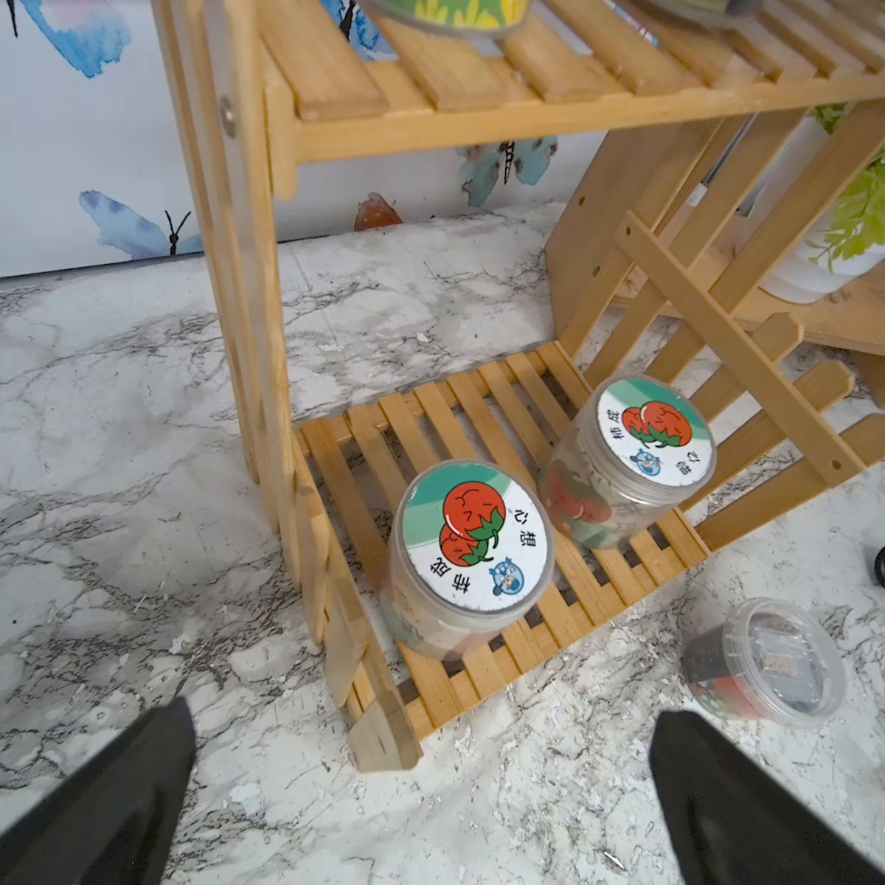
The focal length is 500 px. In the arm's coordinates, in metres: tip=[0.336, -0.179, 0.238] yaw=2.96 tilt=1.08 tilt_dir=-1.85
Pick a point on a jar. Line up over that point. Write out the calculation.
Jar: at (470, 539)
Where the gripper would land: (346, 783)
Gap right in the image ≈ 0.047 m
Gap up in the image ≈ 0.092 m
Image right, in the arm's axes = (cos(yaw), sin(yaw)) = (cos(2.96), sin(2.96)) = (-0.984, 0.181)
Image up, in the arm's axes = (-sin(yaw), cos(yaw)) = (-0.181, -0.984)
Move = gap right × image right + gap up × image up = 0.047 × (-0.984, 0.181) + 0.092 × (-0.181, -0.984) = (-0.063, -0.082) m
New position = tip + move = (0.336, -0.179) + (-0.063, -0.082) = (0.273, -0.261) m
Length of the move = √((-0.063)² + (-0.082)²) = 0.103 m
Lined up already (within 0.02 m)? 0.103 ≥ 0.02, so no
